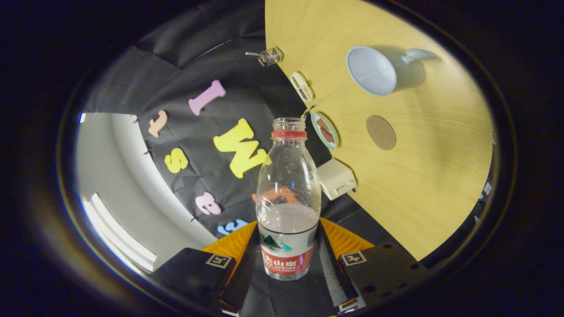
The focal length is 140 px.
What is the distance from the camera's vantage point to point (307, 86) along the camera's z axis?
0.457 metres

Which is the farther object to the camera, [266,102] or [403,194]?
[266,102]

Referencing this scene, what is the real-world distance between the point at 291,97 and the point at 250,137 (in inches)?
14.72

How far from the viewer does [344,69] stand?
242 mm

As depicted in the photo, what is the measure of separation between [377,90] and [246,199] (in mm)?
989

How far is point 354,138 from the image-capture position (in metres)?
0.425

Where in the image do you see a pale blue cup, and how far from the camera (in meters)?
[374, 70], 0.103 meters

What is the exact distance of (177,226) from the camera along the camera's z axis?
1.014 meters

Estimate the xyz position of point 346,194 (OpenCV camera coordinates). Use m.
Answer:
(0.435, 0.282, 0.921)

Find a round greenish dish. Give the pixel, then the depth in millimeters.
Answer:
(325, 131), 592 millimeters

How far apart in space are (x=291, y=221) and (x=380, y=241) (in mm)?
1020

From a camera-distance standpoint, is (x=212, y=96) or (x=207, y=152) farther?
(x=207, y=152)

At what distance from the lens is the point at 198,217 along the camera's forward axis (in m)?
0.958

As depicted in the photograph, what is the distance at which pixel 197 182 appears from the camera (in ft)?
2.934

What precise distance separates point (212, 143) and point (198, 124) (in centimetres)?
18.6

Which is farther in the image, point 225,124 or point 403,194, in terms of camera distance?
point 225,124

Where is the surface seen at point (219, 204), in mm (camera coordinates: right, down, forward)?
(-504, 378, 938)

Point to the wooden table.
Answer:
(423, 185)

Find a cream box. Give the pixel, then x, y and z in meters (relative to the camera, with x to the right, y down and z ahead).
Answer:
[336, 178], at (0.233, 0.098, 0.618)

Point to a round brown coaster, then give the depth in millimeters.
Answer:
[380, 132], 281 millimeters

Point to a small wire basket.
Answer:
[269,56]

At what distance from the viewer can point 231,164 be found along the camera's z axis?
87.6 cm

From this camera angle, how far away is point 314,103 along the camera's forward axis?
531mm
